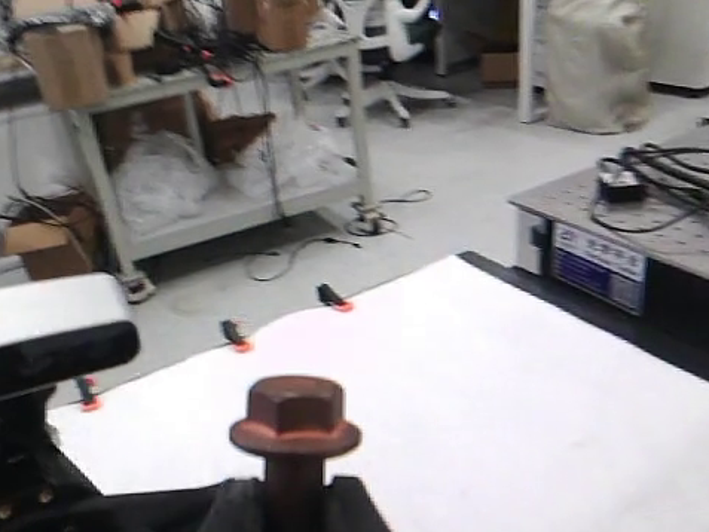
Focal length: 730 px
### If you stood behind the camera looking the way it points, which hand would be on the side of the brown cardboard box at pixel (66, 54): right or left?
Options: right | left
left

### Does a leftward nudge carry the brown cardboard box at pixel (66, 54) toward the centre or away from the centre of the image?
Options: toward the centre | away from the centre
away from the centre

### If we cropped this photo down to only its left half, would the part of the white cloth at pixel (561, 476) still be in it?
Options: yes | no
no

